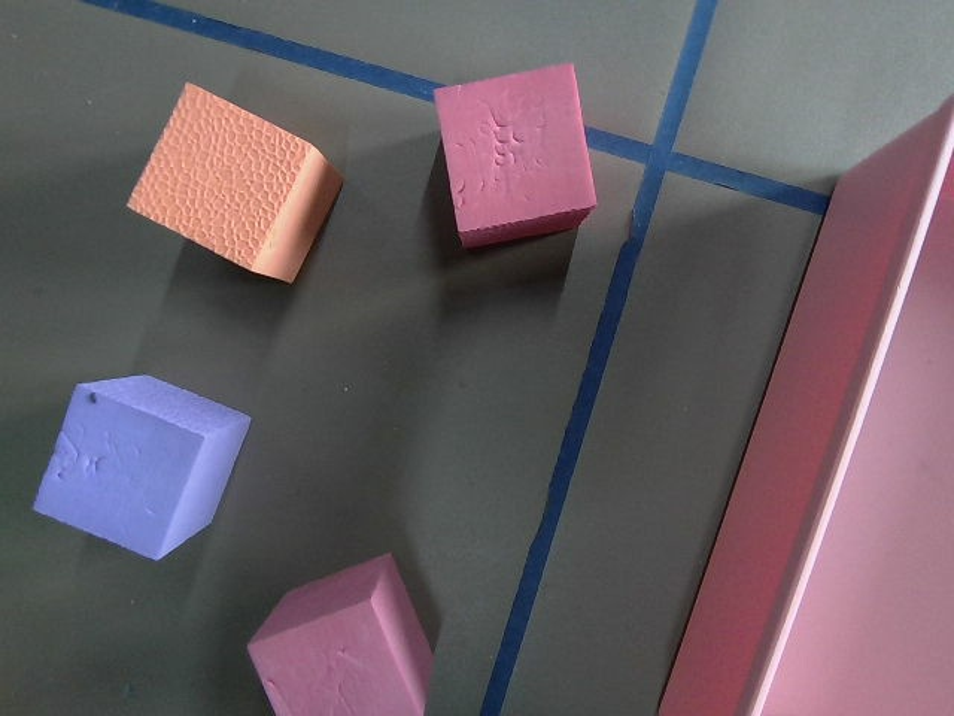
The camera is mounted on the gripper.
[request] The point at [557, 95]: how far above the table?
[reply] 5.8 cm
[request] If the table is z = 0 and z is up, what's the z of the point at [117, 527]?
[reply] 5.8 cm
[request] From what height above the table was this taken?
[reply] 35.0 cm
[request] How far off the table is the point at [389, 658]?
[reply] 5.7 cm
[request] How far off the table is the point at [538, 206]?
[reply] 5.7 cm
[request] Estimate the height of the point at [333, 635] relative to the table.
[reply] 5.7 cm
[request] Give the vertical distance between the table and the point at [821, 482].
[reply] 9.4 cm
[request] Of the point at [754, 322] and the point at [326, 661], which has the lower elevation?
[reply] The point at [754, 322]
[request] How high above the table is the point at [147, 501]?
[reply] 5.8 cm
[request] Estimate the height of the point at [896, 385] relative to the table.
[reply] 0.0 cm
